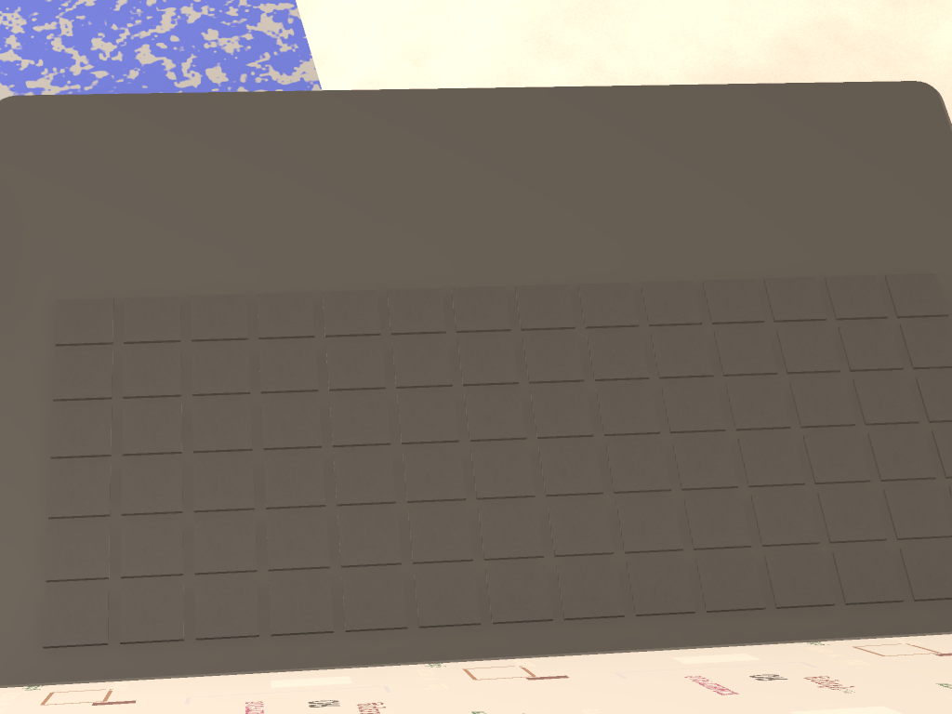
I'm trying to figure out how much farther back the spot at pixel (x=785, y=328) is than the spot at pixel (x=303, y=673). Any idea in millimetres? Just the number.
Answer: 93
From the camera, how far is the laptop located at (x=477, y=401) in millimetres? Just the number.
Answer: 512
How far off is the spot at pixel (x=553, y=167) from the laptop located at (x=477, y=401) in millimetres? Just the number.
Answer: 95
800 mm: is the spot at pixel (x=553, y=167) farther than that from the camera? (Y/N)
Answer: N.
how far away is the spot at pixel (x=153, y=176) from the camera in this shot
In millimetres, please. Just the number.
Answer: 553
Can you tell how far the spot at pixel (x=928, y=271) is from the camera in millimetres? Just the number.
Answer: 556
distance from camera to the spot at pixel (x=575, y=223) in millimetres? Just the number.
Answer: 556
